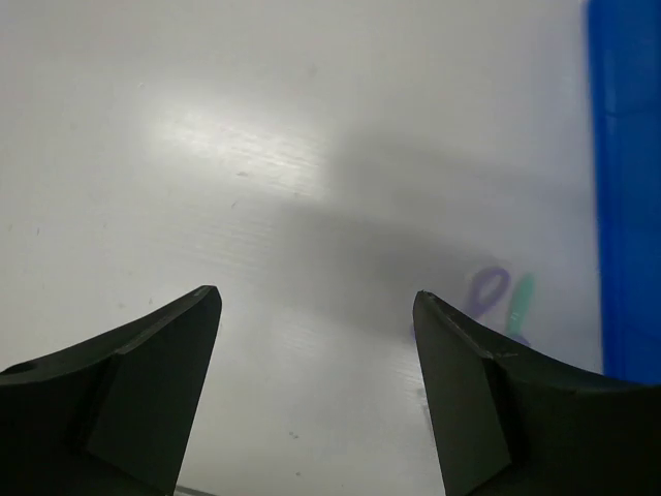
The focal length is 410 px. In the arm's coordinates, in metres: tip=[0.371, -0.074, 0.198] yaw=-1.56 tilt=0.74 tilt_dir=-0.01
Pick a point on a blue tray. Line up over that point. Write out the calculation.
Blue tray: at (623, 26)
Spot straight below the gripper: (320, 239)
Offset right in the picture: about 0.202 m
Offset up in the picture: about 0.148 m
Picture right, in the arm's axes = (cos(yaw), sin(yaw)) = (cos(-1.56), sin(-1.56)) = (0.011, -1.000)
Picture up, in the arm's axes = (-sin(yaw), cos(yaw)) = (1.000, 0.011)
Move = offset right * picture right + offset up * picture up = 0.202 * (0.011, -1.000) + 0.148 * (1.000, 0.011) = (0.150, -0.200) m
Target = tip + move = (0.371, -0.074) + (0.150, -0.200) = (0.521, -0.274) m
Length of the move = sqrt(0.150^2 + (-0.200)^2) = 0.250 m
Lined up already (within 0.02 m)? 0.250 >= 0.02, so no
